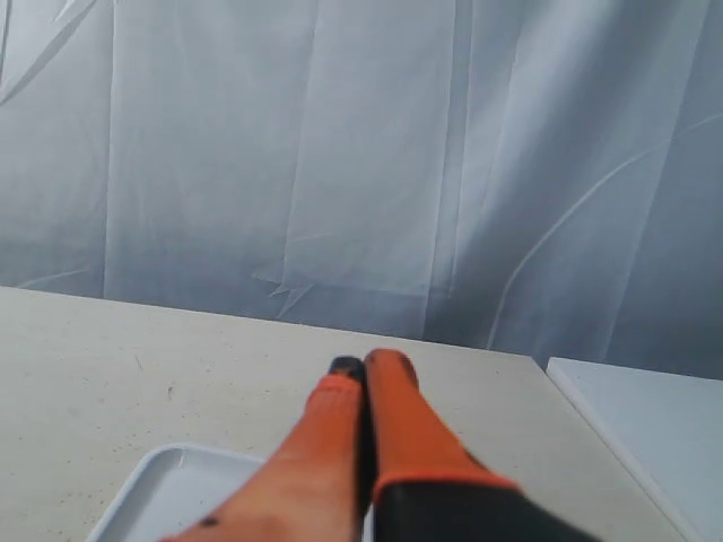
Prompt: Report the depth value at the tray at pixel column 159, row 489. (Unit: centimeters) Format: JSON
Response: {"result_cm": 40.5}

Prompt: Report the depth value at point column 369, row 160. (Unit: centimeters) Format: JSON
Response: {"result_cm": 75.5}

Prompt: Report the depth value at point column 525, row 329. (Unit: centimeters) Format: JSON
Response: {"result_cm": 85.4}

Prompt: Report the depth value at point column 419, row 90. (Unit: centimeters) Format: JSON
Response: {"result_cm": 72.9}

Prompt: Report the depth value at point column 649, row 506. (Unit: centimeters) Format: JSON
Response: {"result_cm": 49.1}

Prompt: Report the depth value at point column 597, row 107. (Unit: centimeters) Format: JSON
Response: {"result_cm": 74.7}

